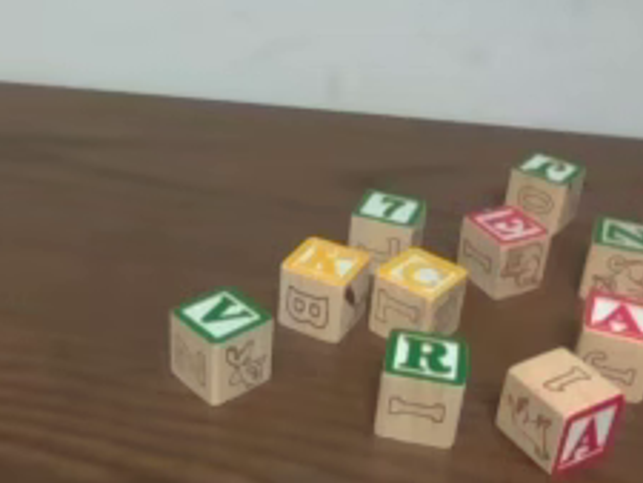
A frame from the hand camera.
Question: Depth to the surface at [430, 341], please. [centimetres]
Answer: 36 cm.

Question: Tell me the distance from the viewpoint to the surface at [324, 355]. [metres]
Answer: 0.40 m.

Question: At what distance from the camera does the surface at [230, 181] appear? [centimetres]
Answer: 53 cm.

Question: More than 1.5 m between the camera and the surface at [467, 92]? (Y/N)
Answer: N.

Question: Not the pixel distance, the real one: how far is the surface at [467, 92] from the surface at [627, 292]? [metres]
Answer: 0.22 m.

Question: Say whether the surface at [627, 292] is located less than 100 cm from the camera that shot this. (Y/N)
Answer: Y.

